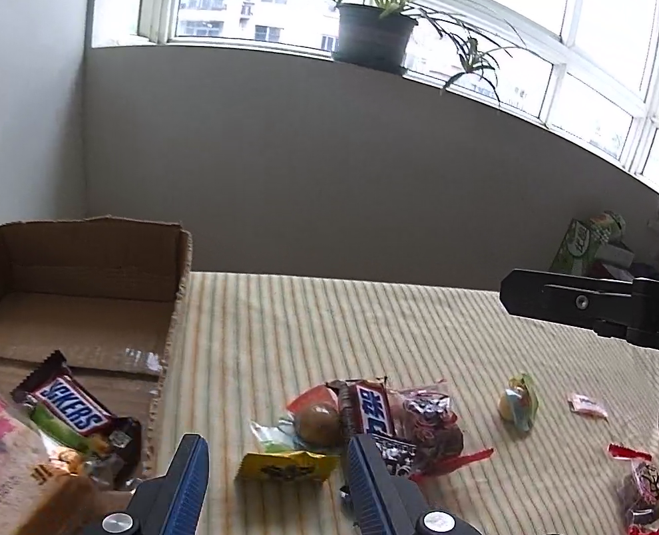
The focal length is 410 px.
Operator: Distance, the point at (21,359) to the point at (94,203) (centimetres)?
Robot: About 54.6 cm
Operator: In this picture, how far from the camera is the point at (407,348) (centimetres)?
Robot: About 30.8 cm
Operator: Compute the norm of the vector from the point at (296,466) to the point at (414,353). Use centimetres.
Robot: About 15.4 cm
Operator: Depth check: is the point at (94,203) in front of the point at (414,353) from the camera's point of view?
Robot: No
Operator: Which object has the greater depth, the point at (62,450) or the point at (21,359)?
Robot: The point at (21,359)
